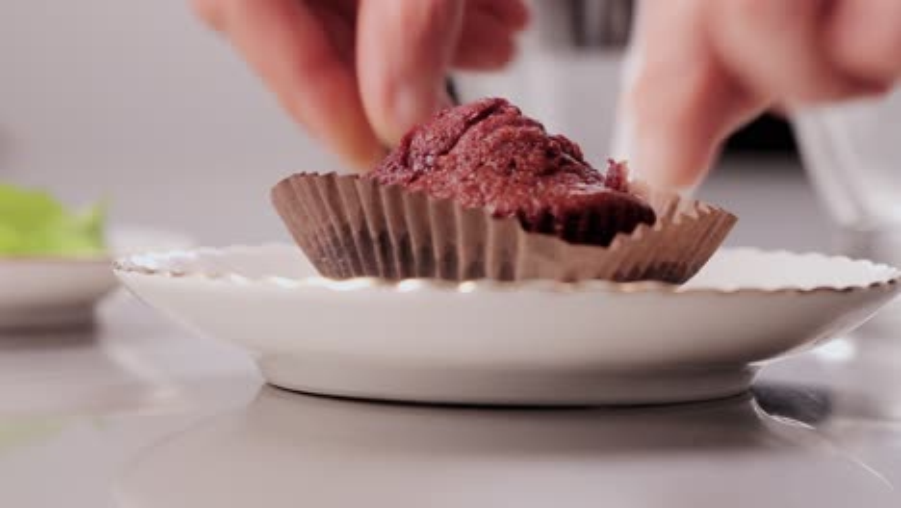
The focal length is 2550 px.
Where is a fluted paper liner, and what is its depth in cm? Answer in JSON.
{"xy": [480, 239], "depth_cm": 42.3}
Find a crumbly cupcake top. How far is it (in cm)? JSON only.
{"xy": [514, 174], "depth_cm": 43.9}
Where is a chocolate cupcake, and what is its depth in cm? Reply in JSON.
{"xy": [495, 210], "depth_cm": 42.6}
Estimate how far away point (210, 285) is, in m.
0.408
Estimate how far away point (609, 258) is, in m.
0.423
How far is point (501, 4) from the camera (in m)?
0.520
